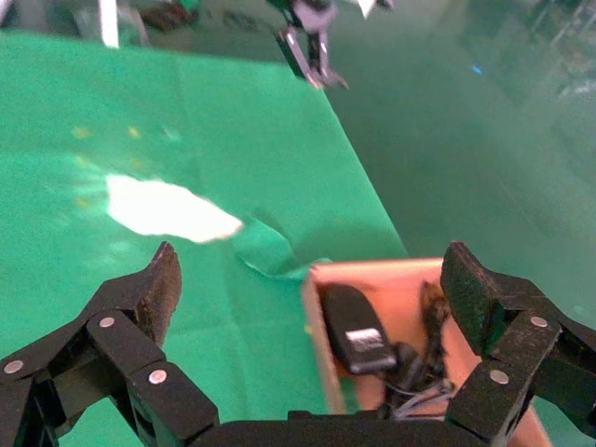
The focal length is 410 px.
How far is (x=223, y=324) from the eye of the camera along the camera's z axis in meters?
0.420

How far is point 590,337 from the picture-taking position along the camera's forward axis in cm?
9.6

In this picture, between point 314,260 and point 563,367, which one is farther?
point 314,260

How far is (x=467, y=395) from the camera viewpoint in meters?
0.075

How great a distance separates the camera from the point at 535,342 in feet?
0.296

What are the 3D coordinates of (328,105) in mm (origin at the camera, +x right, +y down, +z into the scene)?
(56, -221, 766)

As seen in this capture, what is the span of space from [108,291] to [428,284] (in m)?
0.454

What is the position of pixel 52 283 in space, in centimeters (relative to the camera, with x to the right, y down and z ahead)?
(-24.8, 6.1, 39.8)

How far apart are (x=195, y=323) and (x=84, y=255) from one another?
143 mm

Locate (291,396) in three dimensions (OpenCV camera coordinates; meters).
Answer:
(-0.007, 0.167, 0.390)

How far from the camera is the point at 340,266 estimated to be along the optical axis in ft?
1.458

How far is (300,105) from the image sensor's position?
29.08 inches

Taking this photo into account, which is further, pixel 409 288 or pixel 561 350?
pixel 409 288

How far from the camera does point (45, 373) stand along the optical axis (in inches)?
3.28

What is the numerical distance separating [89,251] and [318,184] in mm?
326

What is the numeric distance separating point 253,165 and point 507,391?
545 mm

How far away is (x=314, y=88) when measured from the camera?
79.3cm

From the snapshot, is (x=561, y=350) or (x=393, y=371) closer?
(x=561, y=350)

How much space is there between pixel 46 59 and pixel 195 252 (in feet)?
1.423

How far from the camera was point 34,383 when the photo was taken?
0.265 ft

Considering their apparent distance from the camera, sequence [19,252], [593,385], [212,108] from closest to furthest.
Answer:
[593,385]
[19,252]
[212,108]

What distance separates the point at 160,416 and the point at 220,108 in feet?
2.112

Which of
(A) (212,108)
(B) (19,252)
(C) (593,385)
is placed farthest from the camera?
(A) (212,108)
